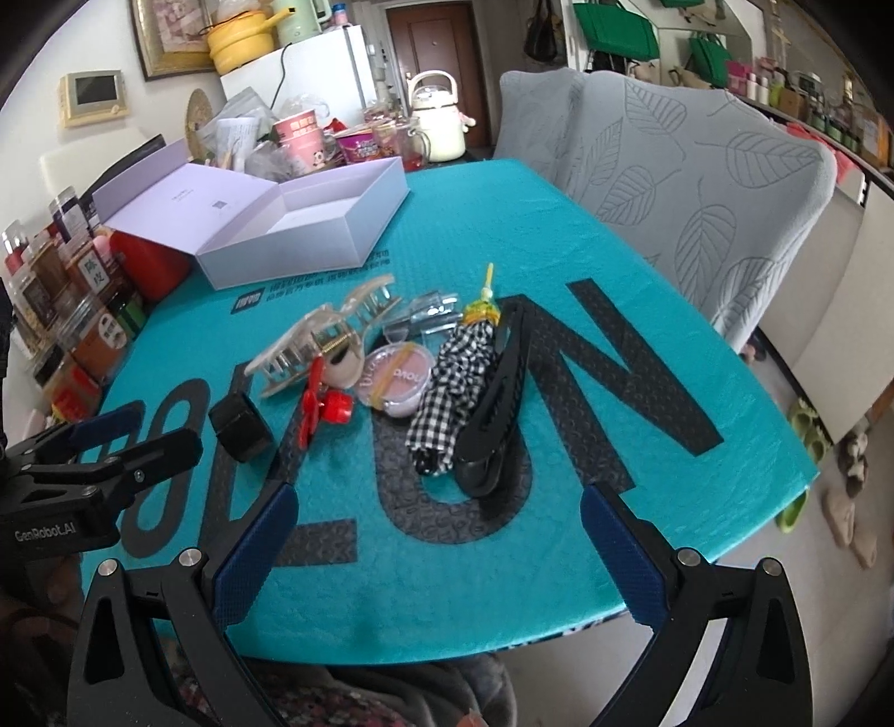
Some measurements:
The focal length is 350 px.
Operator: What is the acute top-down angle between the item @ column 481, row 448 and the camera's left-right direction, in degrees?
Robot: ~71°.
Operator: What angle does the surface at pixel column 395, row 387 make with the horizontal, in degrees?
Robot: ~5°.
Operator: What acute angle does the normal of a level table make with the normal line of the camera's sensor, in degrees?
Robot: ~44°.
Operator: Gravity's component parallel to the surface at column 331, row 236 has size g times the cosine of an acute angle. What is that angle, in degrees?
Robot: ~0°.
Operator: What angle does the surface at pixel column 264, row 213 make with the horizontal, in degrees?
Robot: ~89°.
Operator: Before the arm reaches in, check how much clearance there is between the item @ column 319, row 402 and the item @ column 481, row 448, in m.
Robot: ~0.071 meters.
